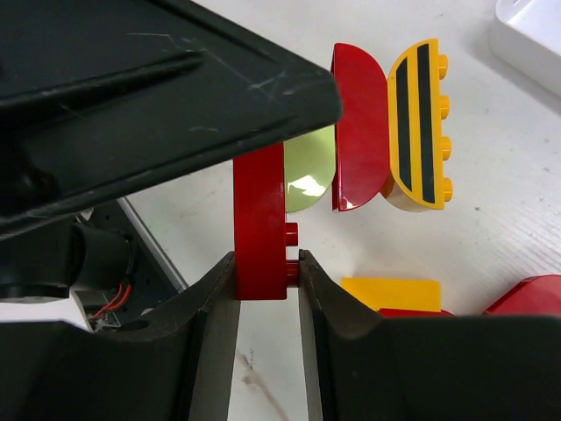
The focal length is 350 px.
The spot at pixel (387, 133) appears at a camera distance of 4.9in.
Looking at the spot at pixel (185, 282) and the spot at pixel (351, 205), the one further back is the spot at pixel (185, 282).
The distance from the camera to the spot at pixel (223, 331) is 4.0in.
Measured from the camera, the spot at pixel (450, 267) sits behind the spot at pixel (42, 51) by 6.6in.
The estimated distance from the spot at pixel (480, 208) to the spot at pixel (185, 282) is 10.3in.
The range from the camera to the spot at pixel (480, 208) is 9.5in.
